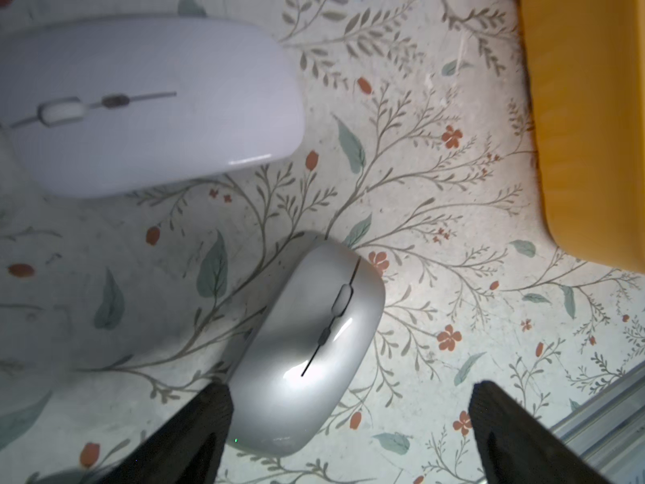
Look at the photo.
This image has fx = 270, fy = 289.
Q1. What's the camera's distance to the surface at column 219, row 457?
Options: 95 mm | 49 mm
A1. 95 mm

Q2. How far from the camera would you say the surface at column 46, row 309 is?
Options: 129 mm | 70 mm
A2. 129 mm

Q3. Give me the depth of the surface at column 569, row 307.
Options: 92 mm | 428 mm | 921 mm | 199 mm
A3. 199 mm

